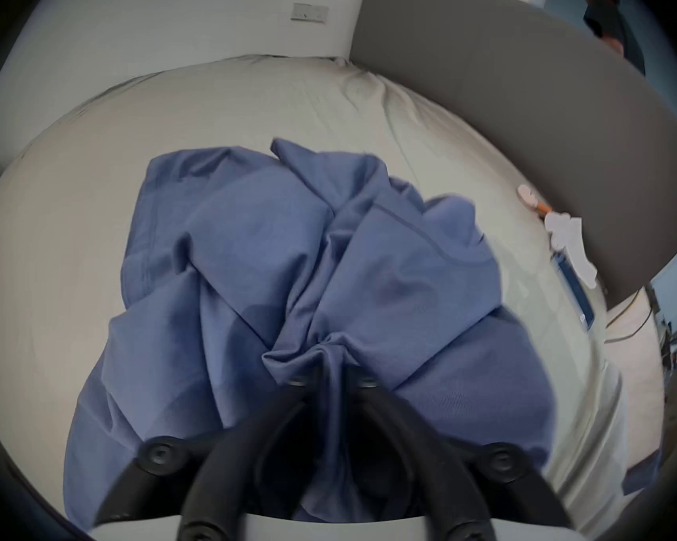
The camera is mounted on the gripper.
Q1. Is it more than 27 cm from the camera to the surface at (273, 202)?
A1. no

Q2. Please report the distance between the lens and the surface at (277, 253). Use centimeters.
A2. approximately 12.1 cm

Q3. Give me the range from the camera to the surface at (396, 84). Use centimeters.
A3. approximately 65.3 cm

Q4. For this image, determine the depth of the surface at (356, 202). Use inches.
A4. approximately 6.2 in

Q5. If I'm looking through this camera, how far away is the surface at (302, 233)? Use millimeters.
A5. approximately 131 mm

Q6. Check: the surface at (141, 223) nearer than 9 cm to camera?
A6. no

